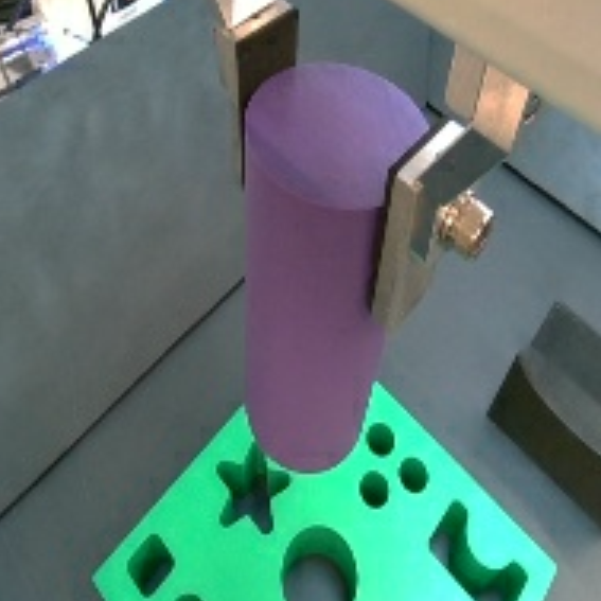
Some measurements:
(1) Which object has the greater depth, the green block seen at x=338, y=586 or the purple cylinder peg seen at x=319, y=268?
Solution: The green block lies farther out.
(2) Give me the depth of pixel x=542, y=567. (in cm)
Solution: Approximately 34.6cm.
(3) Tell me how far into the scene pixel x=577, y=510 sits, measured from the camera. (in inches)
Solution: Its depth is about 16.4in.
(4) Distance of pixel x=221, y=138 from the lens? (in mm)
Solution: It's 498mm away.
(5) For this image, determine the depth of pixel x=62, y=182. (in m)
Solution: Estimated at 0.419m.
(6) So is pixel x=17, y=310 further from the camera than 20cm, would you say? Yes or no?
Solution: Yes.
